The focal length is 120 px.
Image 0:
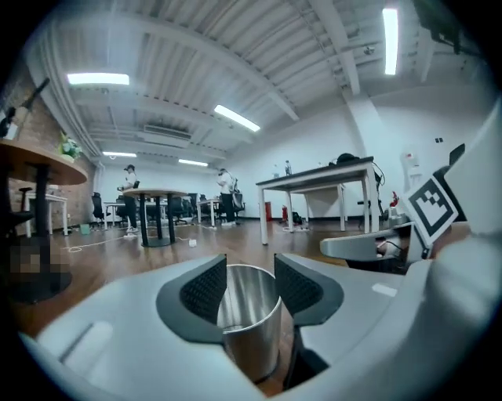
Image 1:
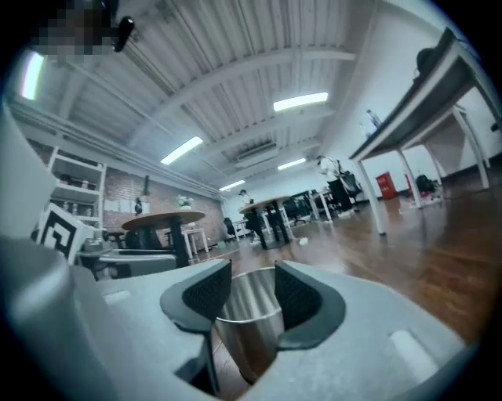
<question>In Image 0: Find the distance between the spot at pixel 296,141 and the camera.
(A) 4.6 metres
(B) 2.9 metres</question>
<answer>B</answer>
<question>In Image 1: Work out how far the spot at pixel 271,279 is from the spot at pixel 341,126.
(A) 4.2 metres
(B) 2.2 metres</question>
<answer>A</answer>
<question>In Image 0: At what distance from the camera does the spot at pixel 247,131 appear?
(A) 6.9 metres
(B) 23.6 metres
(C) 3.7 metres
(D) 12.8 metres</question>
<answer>C</answer>
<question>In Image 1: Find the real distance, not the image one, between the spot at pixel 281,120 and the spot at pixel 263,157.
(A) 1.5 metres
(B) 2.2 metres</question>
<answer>A</answer>
